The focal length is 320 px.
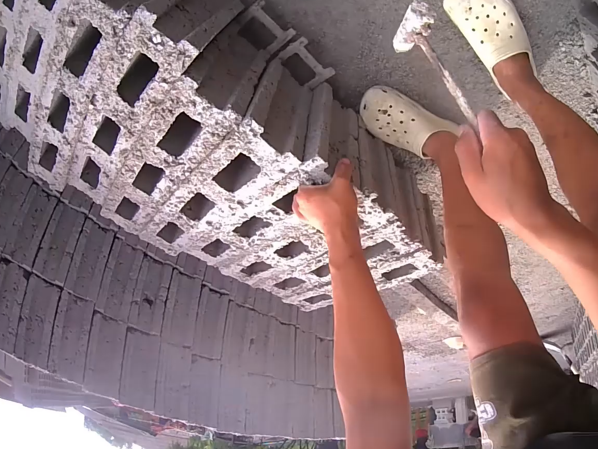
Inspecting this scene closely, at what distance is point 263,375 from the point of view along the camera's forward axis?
94.4 cm

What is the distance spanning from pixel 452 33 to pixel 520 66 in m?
0.136

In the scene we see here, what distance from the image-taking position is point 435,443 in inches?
179.65

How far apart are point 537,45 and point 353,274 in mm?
550

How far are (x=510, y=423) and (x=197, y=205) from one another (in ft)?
1.862

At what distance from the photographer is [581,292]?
0.578 ft

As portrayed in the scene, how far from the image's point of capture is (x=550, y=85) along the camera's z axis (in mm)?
449

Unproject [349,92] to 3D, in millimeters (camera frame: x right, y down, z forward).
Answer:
(90, -261, 582)

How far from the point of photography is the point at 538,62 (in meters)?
0.425

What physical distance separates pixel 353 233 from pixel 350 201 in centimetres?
4.3

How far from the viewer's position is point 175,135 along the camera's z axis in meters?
0.396

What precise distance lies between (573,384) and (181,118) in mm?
592

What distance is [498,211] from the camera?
0.233 m

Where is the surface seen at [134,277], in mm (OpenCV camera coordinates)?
(-451, 136, 761)

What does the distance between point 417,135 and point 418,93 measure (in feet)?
0.294

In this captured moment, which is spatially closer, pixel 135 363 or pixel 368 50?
pixel 368 50

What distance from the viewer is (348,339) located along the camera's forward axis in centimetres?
32.6

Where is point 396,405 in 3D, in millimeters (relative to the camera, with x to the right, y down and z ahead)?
(88, 183, 270)

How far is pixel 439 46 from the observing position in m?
0.466
